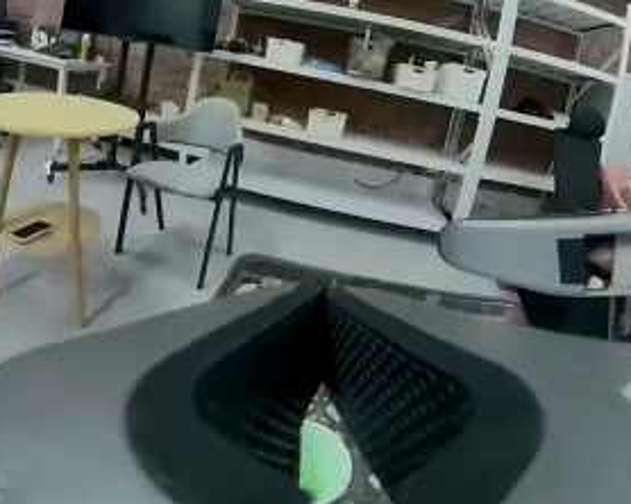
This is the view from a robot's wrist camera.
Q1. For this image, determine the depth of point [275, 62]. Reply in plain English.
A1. In this image, the depth of point [275, 62] is roughly 194 cm.

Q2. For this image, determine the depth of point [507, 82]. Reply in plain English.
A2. In this image, the depth of point [507, 82] is roughly 235 cm.

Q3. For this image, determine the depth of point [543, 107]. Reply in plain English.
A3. In this image, the depth of point [543, 107] is roughly 220 cm.

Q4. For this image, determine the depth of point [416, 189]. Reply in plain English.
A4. In this image, the depth of point [416, 189] is roughly 285 cm.

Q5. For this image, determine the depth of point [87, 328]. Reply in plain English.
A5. In this image, the depth of point [87, 328] is roughly 121 cm.

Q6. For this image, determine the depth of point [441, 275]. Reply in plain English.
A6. In this image, the depth of point [441, 275] is roughly 212 cm.

